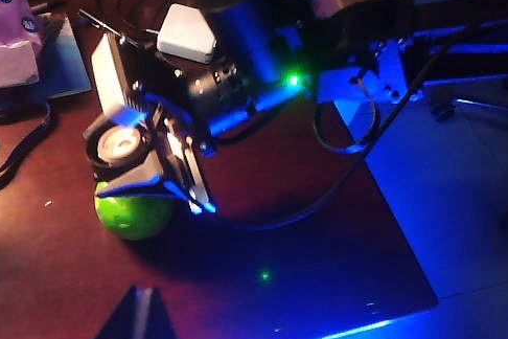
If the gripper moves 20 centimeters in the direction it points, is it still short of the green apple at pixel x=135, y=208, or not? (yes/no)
Yes
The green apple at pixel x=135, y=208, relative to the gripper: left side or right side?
Confirmed: left.
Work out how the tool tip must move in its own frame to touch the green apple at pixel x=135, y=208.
It's 4.5 centimeters to the left, 23.0 centimeters down and 28.7 centimeters forward in the gripper's frame.
